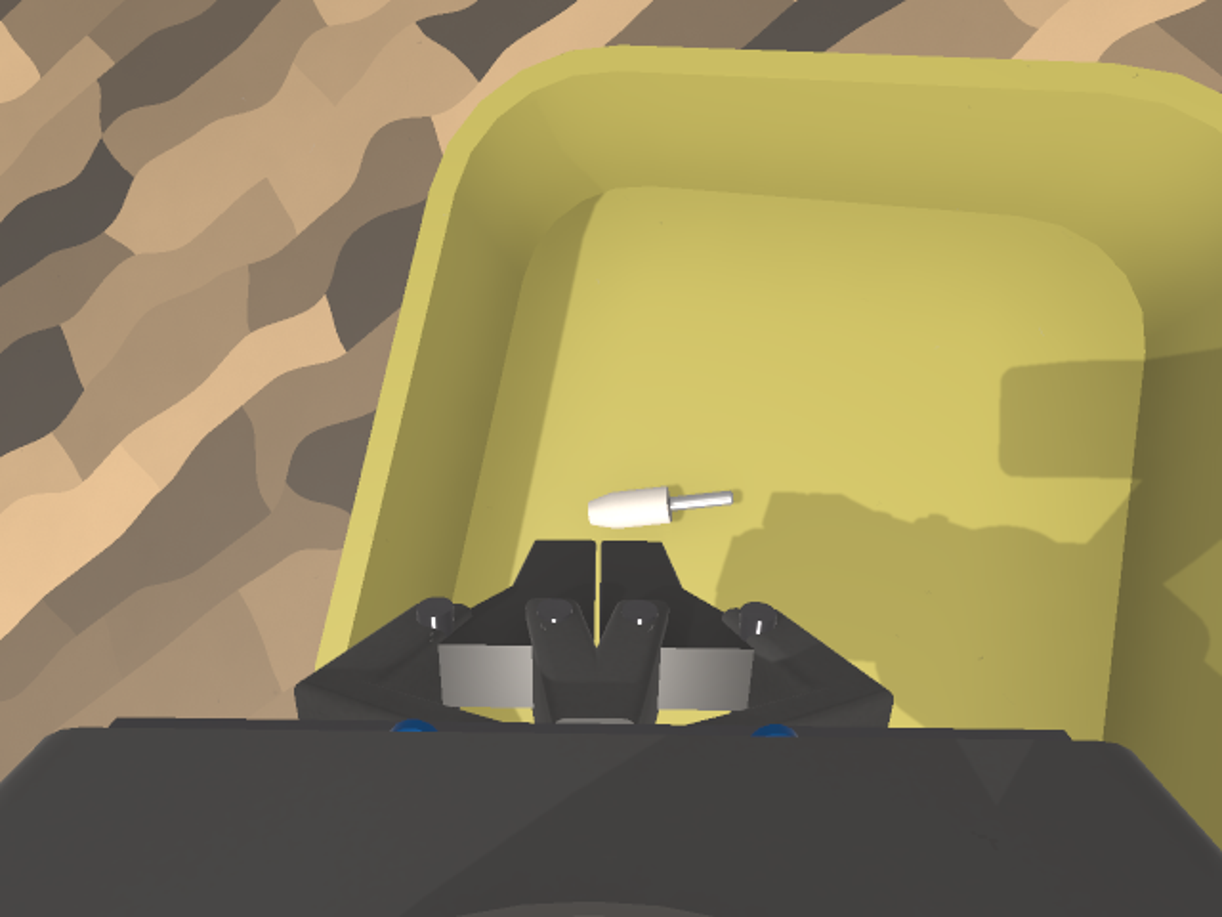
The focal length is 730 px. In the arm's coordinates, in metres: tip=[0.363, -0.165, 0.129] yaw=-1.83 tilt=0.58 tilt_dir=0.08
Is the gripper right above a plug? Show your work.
Plug: pixel (648, 507)
Going straight down, the gripper lands at: (668, 571)
Error right in the image ≈ -0.005 m
Error up in the image ≈ 0.017 m
Image right, in the arm's axes = (cos(yaw), sin(yaw)) = (cos(-1.83), sin(-1.83)) = (-0.256, -0.967)
Image up, in the arm's axes = (-sin(yaw), cos(yaw)) = (0.967, -0.256)
Move = error right × image right + error up × image up = -0.005 × (-0.256, -0.967) + 0.017 × (0.967, -0.256) = (0.018, 0.000) m
New position = tip + move = (0.363, -0.165) + (0.018, 0.000) = (0.381, -0.165) m
Distance to move = √(0.018² + 0.000²) = 0.018 m
Lined up (within 0.02 m)? 0.018 < 0.02, so yes
